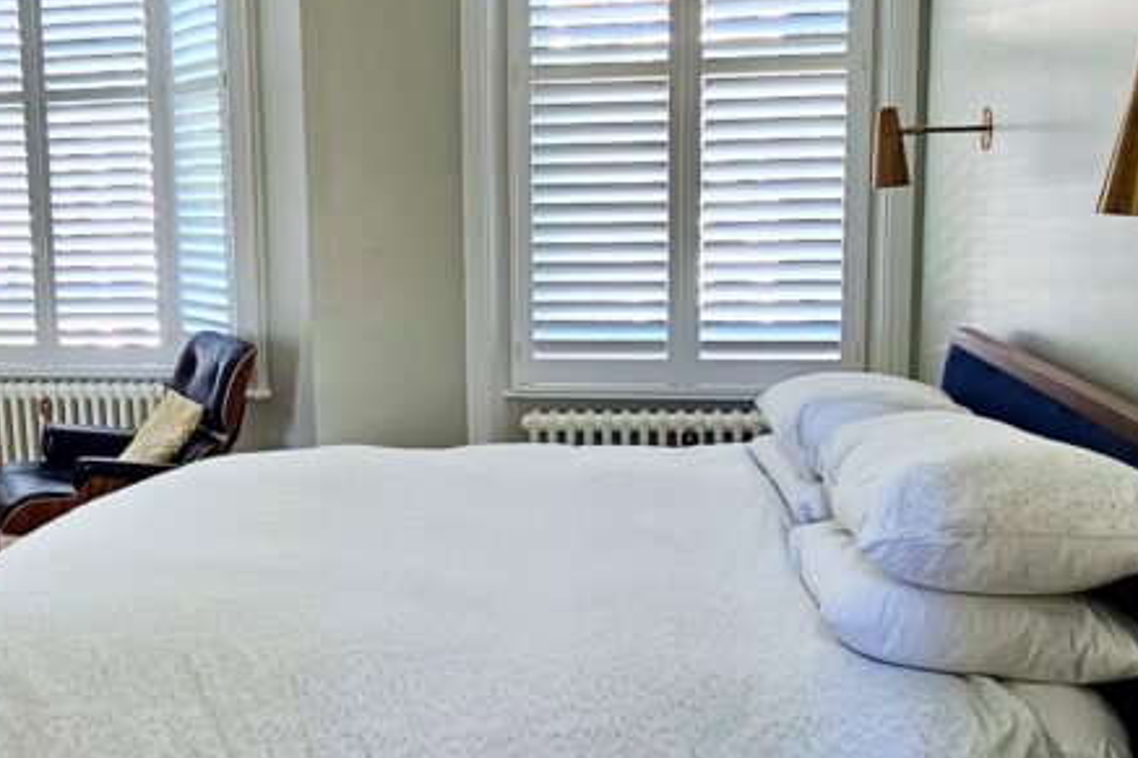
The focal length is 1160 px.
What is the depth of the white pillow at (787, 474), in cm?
263.5
